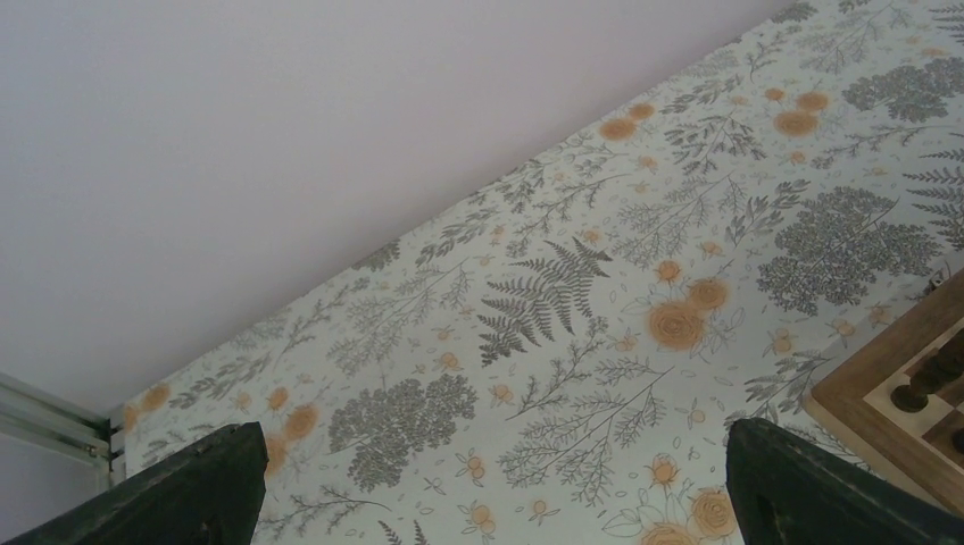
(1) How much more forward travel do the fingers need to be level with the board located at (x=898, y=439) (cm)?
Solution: 15.6 cm
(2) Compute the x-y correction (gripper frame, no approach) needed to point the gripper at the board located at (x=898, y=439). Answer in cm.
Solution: 24.8 cm to the right, 14.6 cm down
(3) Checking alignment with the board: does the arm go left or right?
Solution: Right
